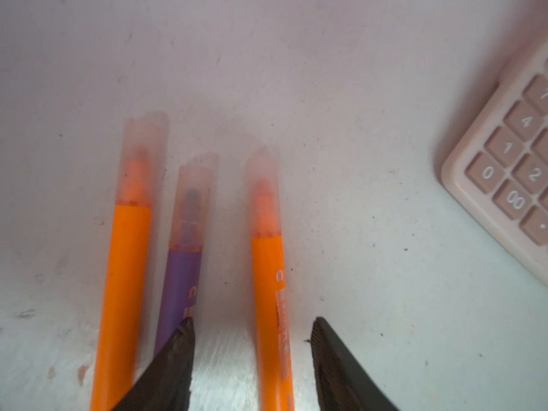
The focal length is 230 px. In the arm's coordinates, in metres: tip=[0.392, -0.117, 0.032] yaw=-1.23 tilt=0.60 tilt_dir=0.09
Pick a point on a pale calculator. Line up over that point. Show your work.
Pale calculator: pixel (510, 173)
Spot straight below the gripper: (244, 316)
Offset right in the image ≈ 0.143 m
Offset up in the image ≈ 0.068 m
Image right, in the arm's axes = (cos(yaw), sin(yaw)) = (cos(-1.23), sin(-1.23)) = (0.334, -0.942)
Image up, in the arm's axes = (-sin(yaw), cos(yaw)) = (0.942, 0.334)
Move = offset right × image right + offset up × image up = 0.143 × (0.334, -0.942) + 0.068 × (0.942, 0.334) = (0.112, -0.112) m
New position = tip + move = (0.392, -0.117) + (0.112, -0.112) = (0.504, -0.229) m
Distance to move = √(0.112² + (-0.112)²) = 0.158 m
Already lined up (within 0.02 m)? 0.158 ≥ 0.02, so no
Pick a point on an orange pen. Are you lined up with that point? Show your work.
Orange pen: pixel (275, 367)
Spot straight below the gripper: (244, 316)
Offset right in the image ≈ 0.013 m
Offset up in the image ≈ -0.018 m
Image right, in the arm's axes = (cos(yaw), sin(yaw)) = (cos(-1.23), sin(-1.23)) = (0.334, -0.942)
Image up, in the arm's axes = (-sin(yaw), cos(yaw)) = (0.942, 0.334)
Move = offset right × image right + offset up × image up = 0.013 × (0.334, -0.942) + (-0.018) × (0.942, 0.334) = (-0.013, -0.018) m
New position = tip + move = (0.392, -0.117) + (-0.013, -0.018) = (0.379, -0.135) m
Distance to move = √((-0.013)² + (-0.018)²) = 0.022 m
Lined up (within 0.02 m)? 0.022 ≥ 0.02, so no
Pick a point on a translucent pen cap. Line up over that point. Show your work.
Translucent pen cap: pixel (261, 164)
Spot straight below the gripper: (244, 316)
Offset right in the image ≈ 0.008 m
Offset up in the image ≈ 0.071 m
Image right, in the arm's axes = (cos(yaw), sin(yaw)) = (cos(-1.23), sin(-1.23)) = (0.334, -0.942)
Image up, in the arm's axes = (-sin(yaw), cos(yaw)) = (0.942, 0.334)
Move = offset right × image right + offset up × image up = 0.008 × (0.334, -0.942) + 0.071 × (0.942, 0.334) = (0.070, 0.016) m
New position = tip + move = (0.392, -0.117) + (0.070, 0.016) = (0.462, -0.101) m
Distance to move = √(0.070² + 0.016²) = 0.072 m
Already lined up (within 0.02 m)? 0.072 ≥ 0.02, so no
